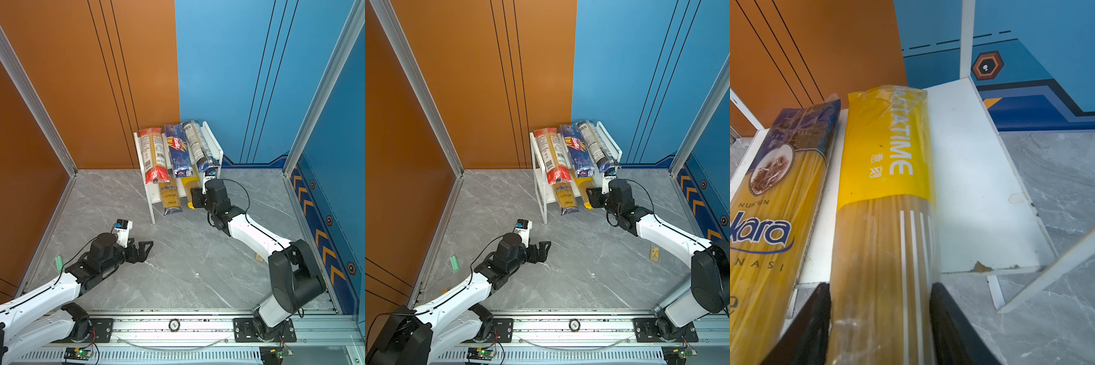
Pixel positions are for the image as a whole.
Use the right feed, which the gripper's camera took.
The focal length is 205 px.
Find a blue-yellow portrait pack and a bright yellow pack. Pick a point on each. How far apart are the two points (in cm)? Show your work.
Blue-yellow portrait pack: pixel (763, 221), depth ≈ 14.9 cm
Bright yellow pack: pixel (883, 189), depth ≈ 12.9 cm
Gap in the image plane ≈ 9.0 cm
Depth gap = 14.9 - 12.9 = 2.0 cm
Total distance = √(gap in the image plane² + depth gap²) = √(9.0² + 2.0²) = 9.2 cm
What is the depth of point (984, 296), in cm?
25.0
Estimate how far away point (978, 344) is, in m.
0.062
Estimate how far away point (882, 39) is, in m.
0.342
